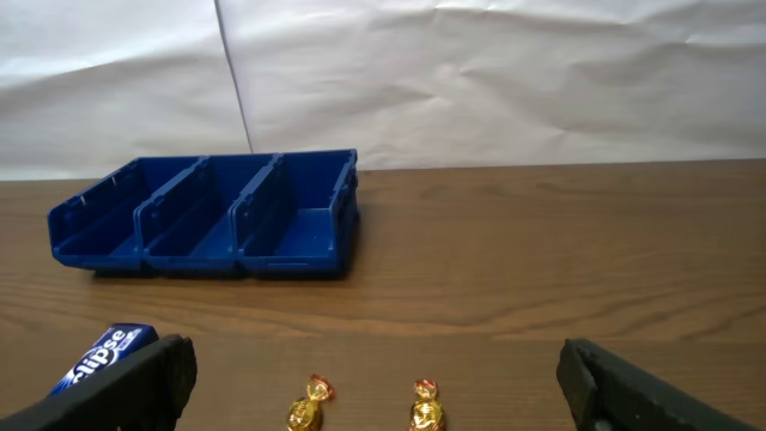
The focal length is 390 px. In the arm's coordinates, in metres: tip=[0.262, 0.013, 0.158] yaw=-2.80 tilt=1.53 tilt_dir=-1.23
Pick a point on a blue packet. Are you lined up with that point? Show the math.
Blue packet: at (103, 354)
Spot straight below the gripper: below the image
Error right in the image: about -0.225 m
Error up in the image: about 0.127 m
Image right, in the arm's axes = (cos(yaw), sin(yaw)) = (cos(-2.80), sin(-2.80)) = (-0.942, -0.335)
Image up, in the arm's axes = (-sin(yaw), cos(yaw)) = (0.335, -0.942)
Move = error right * image right + error up * image up = -0.225 * (-0.942, -0.335) + 0.127 * (0.335, -0.942) = (0.254, -0.044) m
New position = tip + move = (0.262, 0.013) + (0.254, -0.044) = (0.516, -0.031) m
Distance to move = sqrt(0.254^2 + (-0.044)^2) = 0.258 m
Lined up (within 0.02 m)? 0.258 >= 0.02, so no
